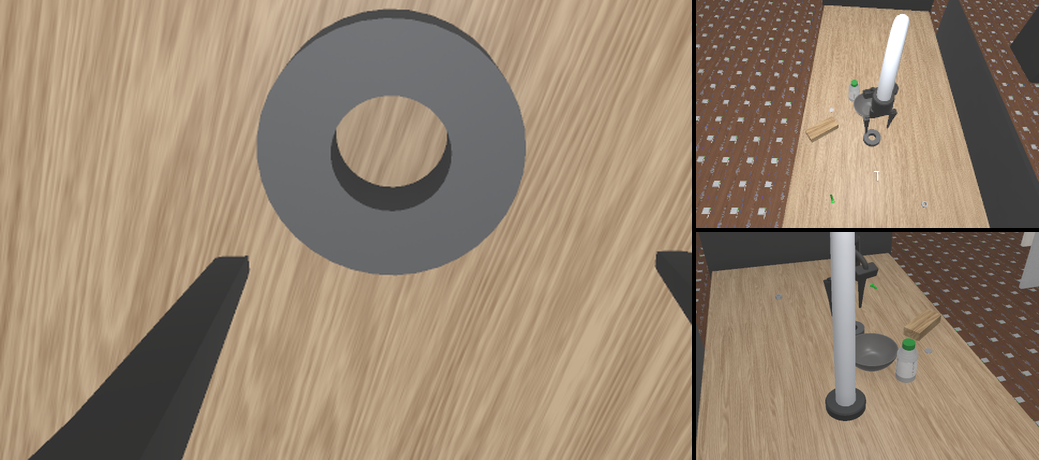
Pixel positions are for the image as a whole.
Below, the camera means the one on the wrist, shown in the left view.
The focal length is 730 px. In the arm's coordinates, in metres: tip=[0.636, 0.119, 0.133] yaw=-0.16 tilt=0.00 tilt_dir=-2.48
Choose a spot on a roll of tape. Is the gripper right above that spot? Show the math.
Roll of tape: at (367, 209)
Spot straight below the gripper: (435, 153)
Gap right in the image ≈ -0.020 m
Gap up in the image ≈ -0.010 m
Image right, in the arm's axes = (cos(yaw), sin(yaw)) = (cos(-0.16), sin(-0.16)) = (0.987, -0.159)
Image up, in the arm's axes = (-sin(yaw), cos(yaw)) = (0.159, 0.987)
Move = gap right × image right + gap up × image up = -0.020 × (0.987, -0.159) + (-0.010) × (0.159, 0.987) = (-0.021, -0.007) m
New position = tip + move = (0.636, 0.119) + (-0.021, -0.007) = (0.615, 0.112) m
Distance to move = √((-0.021)² + (-0.007)²) = 0.022 m
Lined up (within 0.02 m)? 0.022 ≥ 0.02, so no
